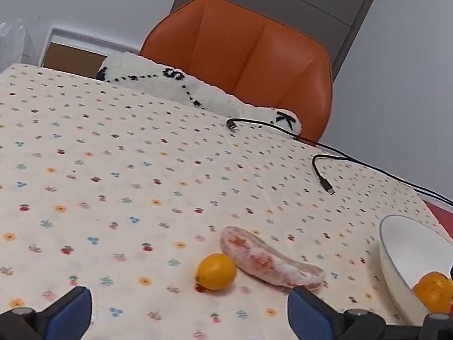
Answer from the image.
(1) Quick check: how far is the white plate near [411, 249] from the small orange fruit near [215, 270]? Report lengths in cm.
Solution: My estimate is 27.3 cm.
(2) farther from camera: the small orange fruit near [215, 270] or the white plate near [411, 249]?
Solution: I think the white plate.
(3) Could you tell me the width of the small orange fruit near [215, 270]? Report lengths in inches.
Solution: Best guess: 1.0 in.
